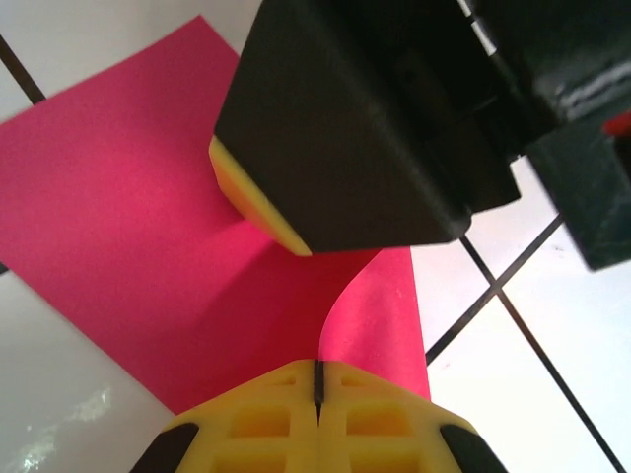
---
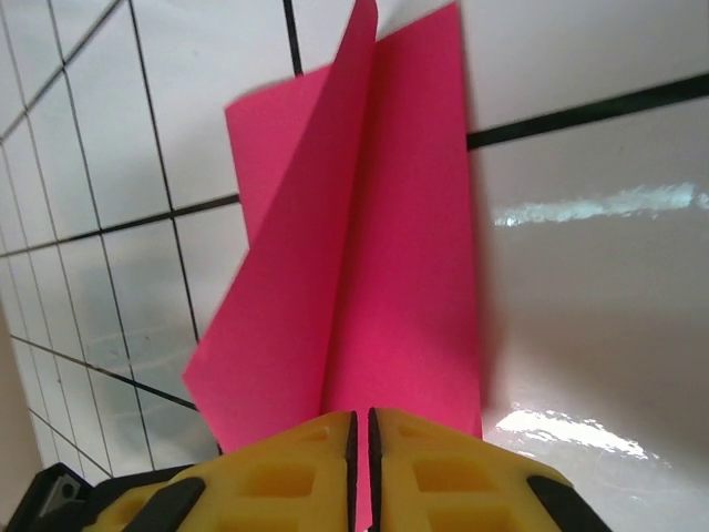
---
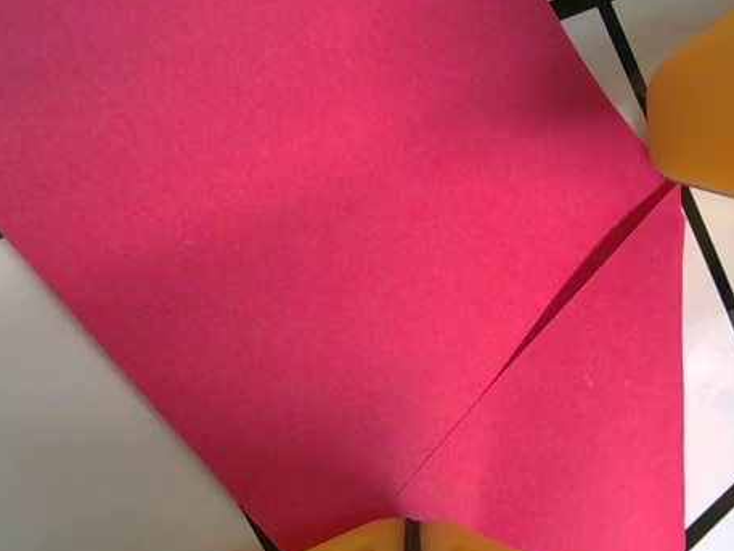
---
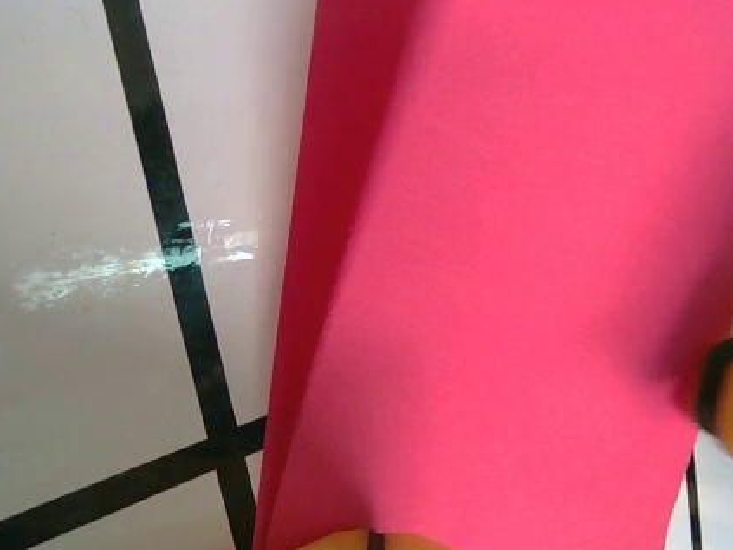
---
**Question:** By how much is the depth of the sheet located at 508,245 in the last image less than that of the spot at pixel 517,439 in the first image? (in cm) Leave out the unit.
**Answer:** 3.7

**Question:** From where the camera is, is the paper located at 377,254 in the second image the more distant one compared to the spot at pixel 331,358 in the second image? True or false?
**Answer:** False

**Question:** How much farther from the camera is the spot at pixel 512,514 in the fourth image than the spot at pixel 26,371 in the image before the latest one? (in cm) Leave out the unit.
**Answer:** 3.0

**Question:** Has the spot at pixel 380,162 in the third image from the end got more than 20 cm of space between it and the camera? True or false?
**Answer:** False

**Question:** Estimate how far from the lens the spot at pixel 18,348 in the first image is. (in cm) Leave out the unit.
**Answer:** 9.9

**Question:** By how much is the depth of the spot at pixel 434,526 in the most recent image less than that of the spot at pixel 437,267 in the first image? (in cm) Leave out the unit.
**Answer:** 4.8

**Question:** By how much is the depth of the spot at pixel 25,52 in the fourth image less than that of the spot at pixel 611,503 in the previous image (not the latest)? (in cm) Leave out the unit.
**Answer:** 4.0

